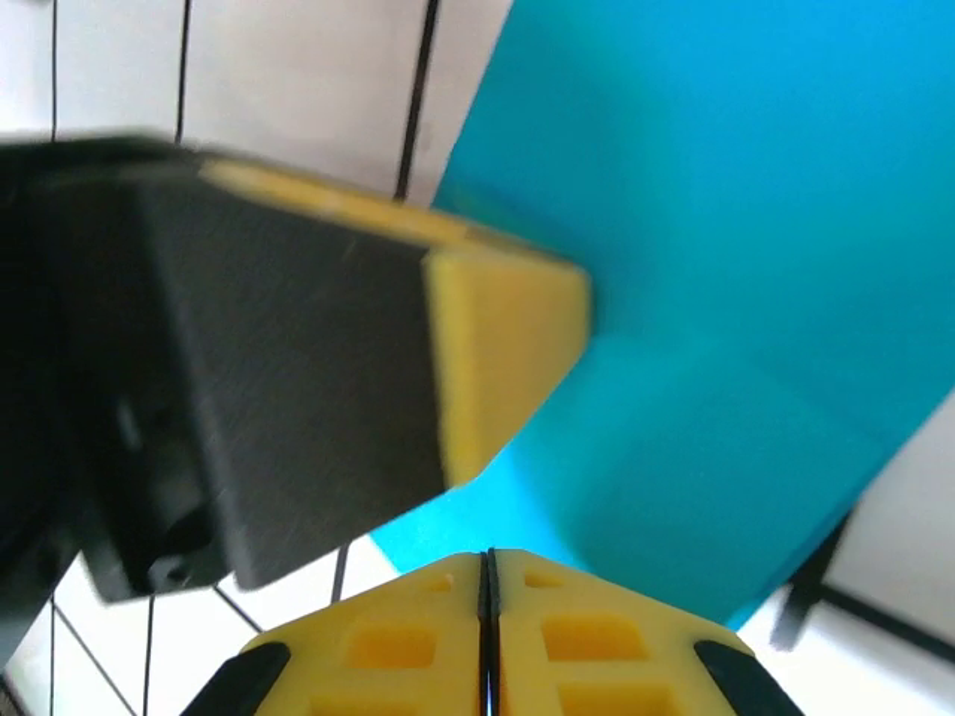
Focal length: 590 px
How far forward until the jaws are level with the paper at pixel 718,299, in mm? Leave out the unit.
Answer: 22
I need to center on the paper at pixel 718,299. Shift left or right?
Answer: right
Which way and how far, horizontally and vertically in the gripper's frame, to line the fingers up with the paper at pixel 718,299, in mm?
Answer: right: 37; up: 39
